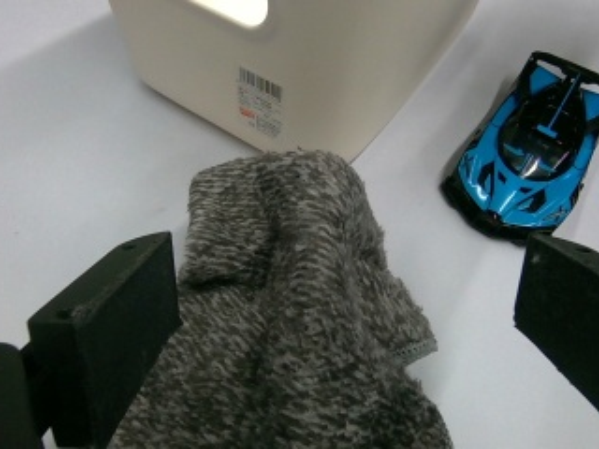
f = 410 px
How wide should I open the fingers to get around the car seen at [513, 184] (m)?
around 0.066 m
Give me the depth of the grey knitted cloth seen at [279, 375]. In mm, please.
around 109 mm
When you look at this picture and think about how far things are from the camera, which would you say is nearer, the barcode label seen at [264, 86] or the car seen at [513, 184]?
the barcode label
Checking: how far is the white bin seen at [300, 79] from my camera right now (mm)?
around 178 mm
